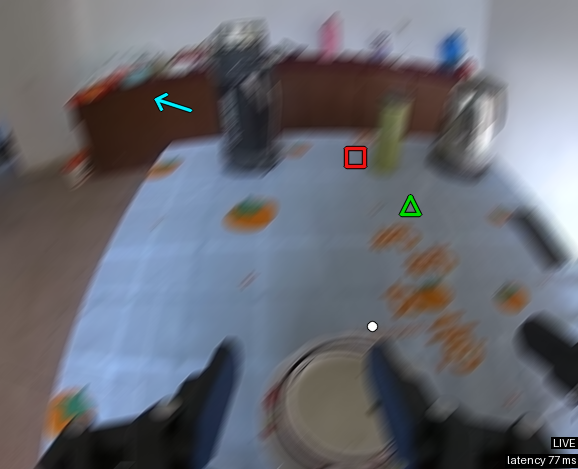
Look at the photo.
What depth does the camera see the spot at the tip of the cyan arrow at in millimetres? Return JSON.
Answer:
{"estimate_mm": 2124}
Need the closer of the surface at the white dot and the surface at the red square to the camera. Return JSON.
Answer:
{"estimate": "surface at the white dot"}
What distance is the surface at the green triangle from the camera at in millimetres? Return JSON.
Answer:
{"estimate_mm": 575}
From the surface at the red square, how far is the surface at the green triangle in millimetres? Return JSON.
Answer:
{"estimate_mm": 217}
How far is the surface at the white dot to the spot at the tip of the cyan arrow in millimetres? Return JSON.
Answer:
{"estimate_mm": 2421}
